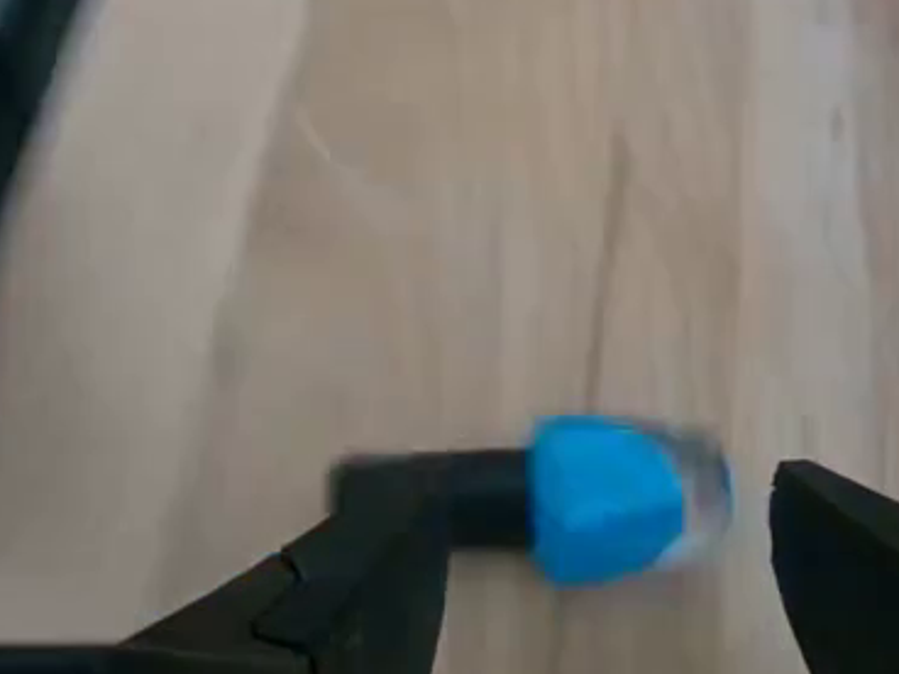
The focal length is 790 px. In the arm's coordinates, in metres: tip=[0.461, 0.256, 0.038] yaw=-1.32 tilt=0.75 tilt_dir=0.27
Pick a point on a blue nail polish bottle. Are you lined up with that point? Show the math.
Blue nail polish bottle: pixel (604, 494)
Where the gripper would land if lowered vertically: (603, 493)
Gap right in the image ≈ 0.001 m
Gap up in the image ≈ 0.000 m
Image right, in the arm's axes = (cos(yaw), sin(yaw)) = (cos(-1.32), sin(-1.32)) = (0.248, -0.969)
Image up, in the arm's axes = (-sin(yaw), cos(yaw)) = (0.969, 0.248)
Move = gap right × image right + gap up × image up = 0.001 × (0.248, -0.969) + 0.000 × (0.969, 0.248) = (0.000, -0.001) m
Goal = tip + move = (0.461, 0.256) + (0.000, -0.001) = (0.461, 0.255) m
Length of the move = √(0.000² + (-0.001)²) = 0.001 m
Lined up (within 0.02 m)? 0.001 < 0.02, so yes
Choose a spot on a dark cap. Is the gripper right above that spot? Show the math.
Dark cap: pixel (489, 496)
Where the gripper would land if lowered vertically: (603, 493)
Gap right in the image ≈ -0.016 m
Gap up in the image ≈ 0.000 m
Image right, in the arm's axes = (cos(yaw), sin(yaw)) = (cos(-1.32), sin(-1.32)) = (0.248, -0.969)
Image up, in the arm's axes = (-sin(yaw), cos(yaw)) = (0.969, 0.248)
Move = gap right × image right + gap up × image up = -0.016 × (0.248, -0.969) + 0.000 × (0.969, 0.248) = (-0.004, 0.016) m
Goal = tip + move = (0.461, 0.256) + (-0.004, 0.016) = (0.457, 0.272) m
Length of the move = √((-0.004)² + 0.016²) = 0.016 m
Lined up (within 0.02 m)? 0.016 < 0.02, so yes
